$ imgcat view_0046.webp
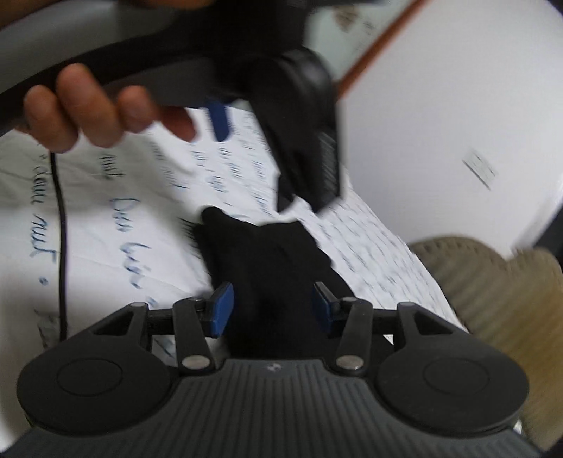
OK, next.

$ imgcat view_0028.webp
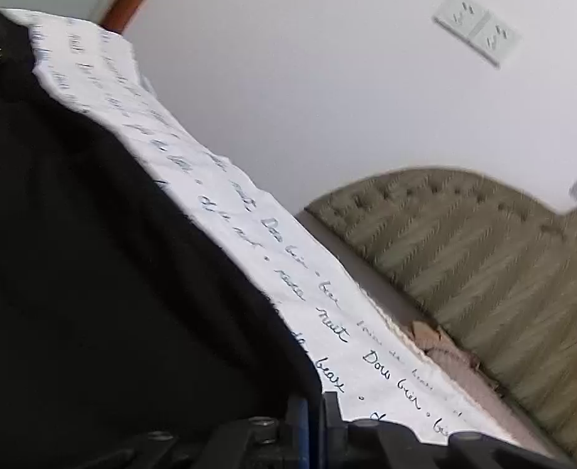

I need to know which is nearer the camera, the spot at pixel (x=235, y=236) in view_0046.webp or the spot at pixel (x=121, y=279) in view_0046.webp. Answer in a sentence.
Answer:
The spot at pixel (x=121, y=279) in view_0046.webp sits closer.
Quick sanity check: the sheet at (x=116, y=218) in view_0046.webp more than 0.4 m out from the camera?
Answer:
No
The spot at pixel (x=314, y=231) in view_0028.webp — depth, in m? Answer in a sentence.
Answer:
That's 0.969 m.
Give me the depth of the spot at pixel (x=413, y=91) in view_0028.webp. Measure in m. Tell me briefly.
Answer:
Estimated at 0.918 m.
